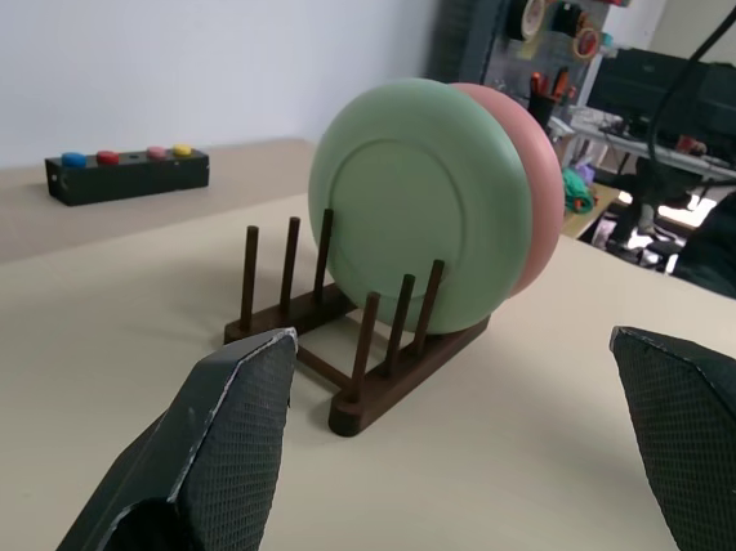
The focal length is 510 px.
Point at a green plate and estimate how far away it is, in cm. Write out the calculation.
Location: (420, 177)
Opposite edges: (372, 90), (470, 325)
Apparent size = √((470 - 372)² + (325 - 90)²) = 255 px
Physical size ≈ 18.0 cm
Depth = focal length × physical size / apparent size = 510 × 18.0 / 255 = 36.0 cm
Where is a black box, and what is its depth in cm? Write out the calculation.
Location: (177, 170)
Opposite edges: (48, 182), (208, 170)
Apparent size = √((208 - 48)² + (182 - 170)²) = 160 px
Physical size ≈ 16.9 cm
Depth = focal length × physical size / apparent size = 510 × 16.9 / 160 = 53.9 cm
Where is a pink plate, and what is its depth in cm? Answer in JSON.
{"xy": [531, 143], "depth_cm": 37.5}
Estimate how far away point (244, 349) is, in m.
0.08
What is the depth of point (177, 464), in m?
0.06
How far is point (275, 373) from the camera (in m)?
0.09
